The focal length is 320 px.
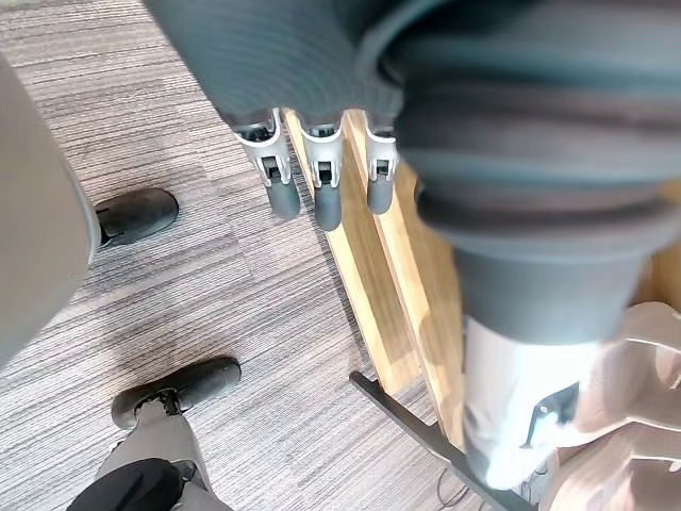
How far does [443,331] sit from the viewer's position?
1.295 feet

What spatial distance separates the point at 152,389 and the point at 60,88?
17.05 inches

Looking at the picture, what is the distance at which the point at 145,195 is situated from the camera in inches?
18.02

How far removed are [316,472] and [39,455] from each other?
1.483 ft

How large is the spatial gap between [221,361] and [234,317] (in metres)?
0.075

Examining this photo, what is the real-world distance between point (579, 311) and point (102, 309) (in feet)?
1.873

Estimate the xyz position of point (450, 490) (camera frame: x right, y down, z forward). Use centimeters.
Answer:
(27.1, 60.4, 86.3)

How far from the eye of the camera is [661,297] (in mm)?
287

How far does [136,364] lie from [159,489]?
11.77 inches

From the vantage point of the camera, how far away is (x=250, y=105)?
60 millimetres

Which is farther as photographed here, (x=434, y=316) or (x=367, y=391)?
(x=367, y=391)

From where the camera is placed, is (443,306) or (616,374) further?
(443,306)

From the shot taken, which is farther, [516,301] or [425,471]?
[425,471]

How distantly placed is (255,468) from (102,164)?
0.560 metres

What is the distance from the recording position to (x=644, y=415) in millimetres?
239

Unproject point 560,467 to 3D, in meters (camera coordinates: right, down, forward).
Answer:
(0.177, 0.170, 0.269)

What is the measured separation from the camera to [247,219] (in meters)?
0.536

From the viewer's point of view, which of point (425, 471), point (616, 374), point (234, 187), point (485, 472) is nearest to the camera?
point (485, 472)

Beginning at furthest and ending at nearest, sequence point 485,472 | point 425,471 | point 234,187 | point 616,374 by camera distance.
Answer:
1. point 425,471
2. point 234,187
3. point 616,374
4. point 485,472

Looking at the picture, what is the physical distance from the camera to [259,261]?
0.553 meters

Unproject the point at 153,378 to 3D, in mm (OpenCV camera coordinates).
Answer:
(-307, 175, 498)

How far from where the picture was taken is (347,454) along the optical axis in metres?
0.681

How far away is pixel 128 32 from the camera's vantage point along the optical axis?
432 millimetres
